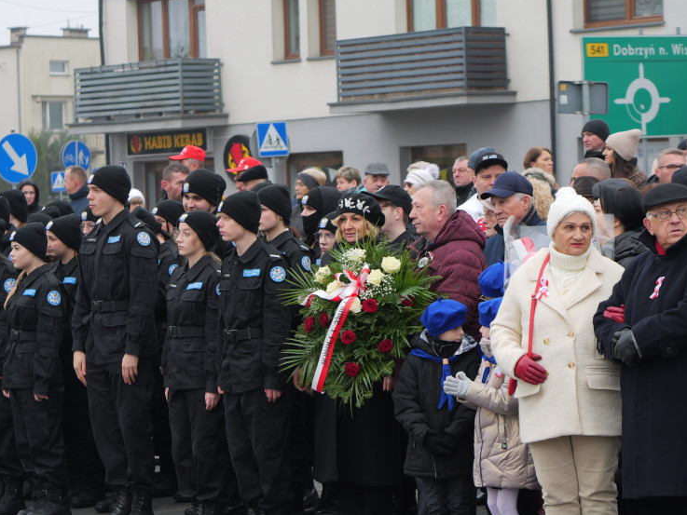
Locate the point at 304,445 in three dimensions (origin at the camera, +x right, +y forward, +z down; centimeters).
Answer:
(-27, 948, 131)

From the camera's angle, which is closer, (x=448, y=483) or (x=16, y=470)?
(x=448, y=483)

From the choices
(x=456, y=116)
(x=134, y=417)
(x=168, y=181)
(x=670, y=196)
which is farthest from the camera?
(x=456, y=116)

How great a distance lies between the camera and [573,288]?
7147 millimetres

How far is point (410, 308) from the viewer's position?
8391mm

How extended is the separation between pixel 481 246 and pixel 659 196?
211cm

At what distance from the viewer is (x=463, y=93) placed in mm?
24204

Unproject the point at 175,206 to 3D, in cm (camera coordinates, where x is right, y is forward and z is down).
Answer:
(-138, 1120, -42)

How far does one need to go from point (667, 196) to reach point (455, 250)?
2057mm

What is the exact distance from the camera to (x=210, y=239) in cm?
940

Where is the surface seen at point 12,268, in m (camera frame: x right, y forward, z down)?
(-2.57, 10.50, 0.09)

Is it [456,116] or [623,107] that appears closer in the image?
[623,107]

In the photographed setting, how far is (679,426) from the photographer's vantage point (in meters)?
6.61

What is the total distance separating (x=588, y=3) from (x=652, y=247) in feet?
56.7

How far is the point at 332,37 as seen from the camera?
27431 mm

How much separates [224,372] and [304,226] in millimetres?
2262

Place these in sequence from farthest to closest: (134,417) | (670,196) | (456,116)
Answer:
(456,116) → (134,417) → (670,196)

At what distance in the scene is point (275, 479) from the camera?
883 centimetres

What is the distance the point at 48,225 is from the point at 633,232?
4749 mm

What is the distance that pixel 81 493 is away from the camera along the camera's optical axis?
35.5 ft

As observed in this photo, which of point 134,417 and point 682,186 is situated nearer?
point 682,186

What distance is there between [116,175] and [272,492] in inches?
104

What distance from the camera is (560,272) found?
7208mm
